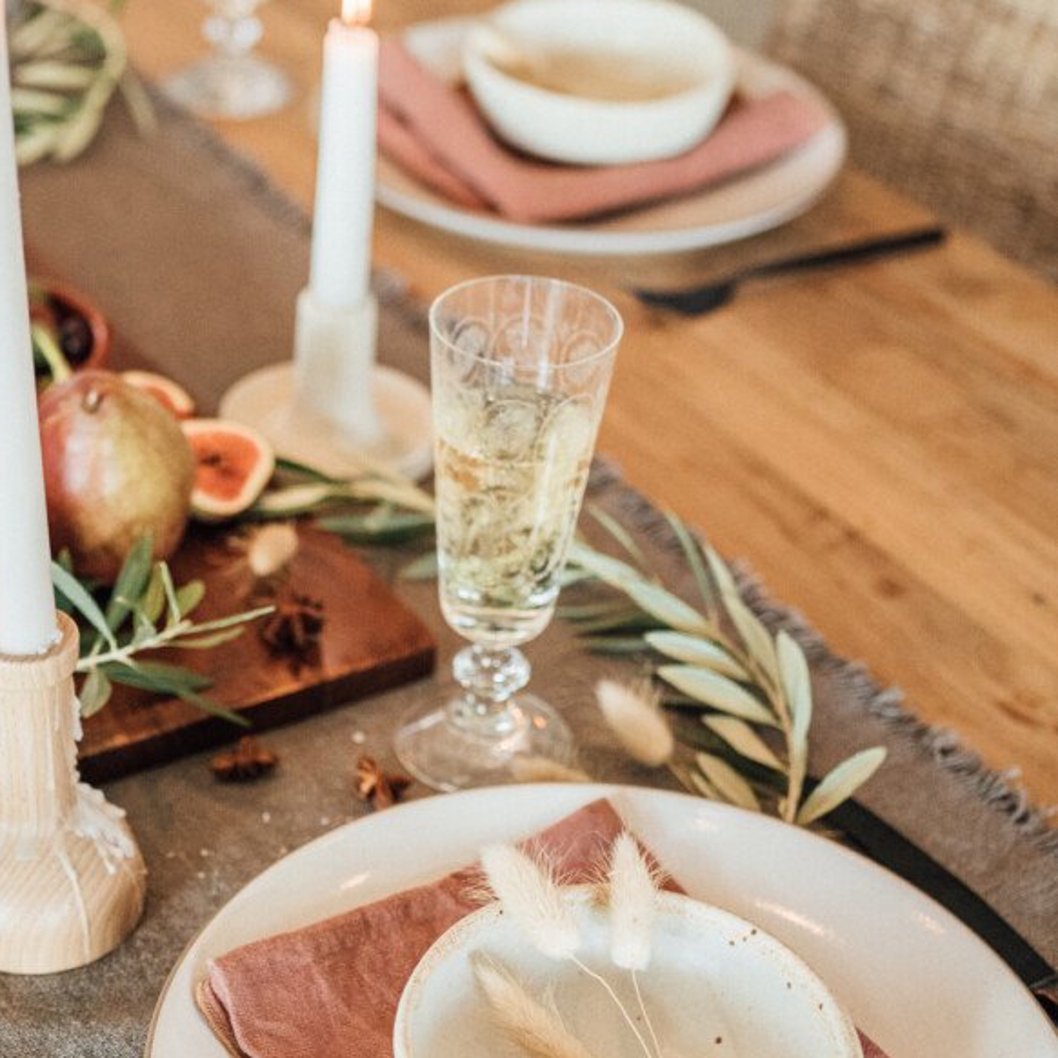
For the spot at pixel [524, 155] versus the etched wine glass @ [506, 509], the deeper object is the spot at pixel [524, 155].
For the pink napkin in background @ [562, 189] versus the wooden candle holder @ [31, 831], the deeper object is the pink napkin in background.
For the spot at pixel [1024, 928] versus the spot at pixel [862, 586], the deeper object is the spot at pixel [862, 586].
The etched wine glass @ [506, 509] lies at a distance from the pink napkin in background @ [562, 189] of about 0.41 m.
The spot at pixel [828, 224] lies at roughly 1.48 m from the camera.
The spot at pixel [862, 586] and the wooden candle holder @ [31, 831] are 0.38 m apart.
